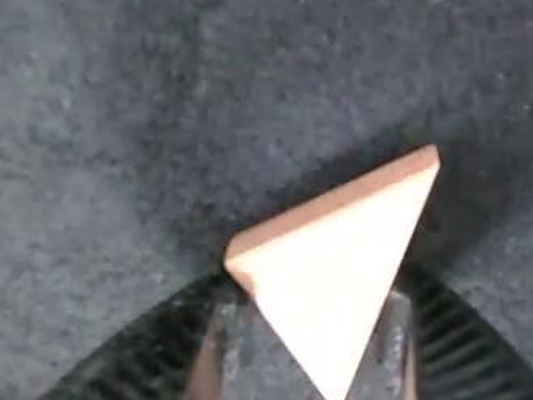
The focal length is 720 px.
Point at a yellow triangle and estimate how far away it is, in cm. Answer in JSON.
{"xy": [316, 266], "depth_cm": 11.0}
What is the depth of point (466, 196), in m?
0.111
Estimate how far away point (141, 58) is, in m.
0.097
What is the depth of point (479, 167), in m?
0.108
